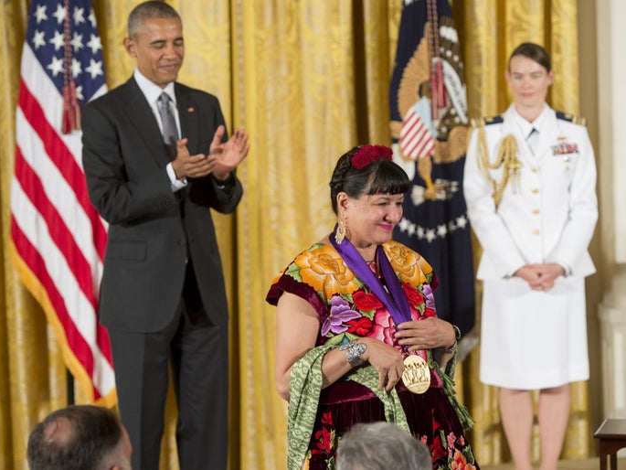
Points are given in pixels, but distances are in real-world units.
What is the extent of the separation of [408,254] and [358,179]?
44 centimetres

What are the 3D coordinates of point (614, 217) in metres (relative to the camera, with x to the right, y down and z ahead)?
(1.67, -0.10, 11.22)

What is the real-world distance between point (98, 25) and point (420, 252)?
205 cm

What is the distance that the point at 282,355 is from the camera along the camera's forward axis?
18.2 ft

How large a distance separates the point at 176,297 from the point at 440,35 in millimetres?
2650

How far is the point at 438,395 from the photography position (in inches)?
224

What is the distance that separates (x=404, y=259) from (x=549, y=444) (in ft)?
13.8

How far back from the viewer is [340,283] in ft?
18.3

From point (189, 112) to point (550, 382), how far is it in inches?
90.4

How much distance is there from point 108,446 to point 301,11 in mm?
6729

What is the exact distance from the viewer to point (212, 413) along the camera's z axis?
8914mm

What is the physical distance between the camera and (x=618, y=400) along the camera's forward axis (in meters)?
11.1

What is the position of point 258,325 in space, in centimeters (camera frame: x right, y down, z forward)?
(-29, 48, 1079)

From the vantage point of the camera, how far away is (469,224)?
34.4ft

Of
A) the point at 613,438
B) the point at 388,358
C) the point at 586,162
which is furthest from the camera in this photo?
the point at 586,162

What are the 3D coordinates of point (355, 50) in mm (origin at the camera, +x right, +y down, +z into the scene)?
(235, -1007, 11102)

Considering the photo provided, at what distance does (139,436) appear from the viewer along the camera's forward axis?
8469 millimetres

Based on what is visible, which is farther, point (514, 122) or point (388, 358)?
point (514, 122)

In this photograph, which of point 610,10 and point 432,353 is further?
point 610,10

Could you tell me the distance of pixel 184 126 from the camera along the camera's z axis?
866 cm

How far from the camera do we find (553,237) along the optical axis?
9.77 m

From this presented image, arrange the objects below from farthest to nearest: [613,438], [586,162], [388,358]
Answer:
[586,162] → [613,438] → [388,358]

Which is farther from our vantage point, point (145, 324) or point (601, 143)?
point (601, 143)
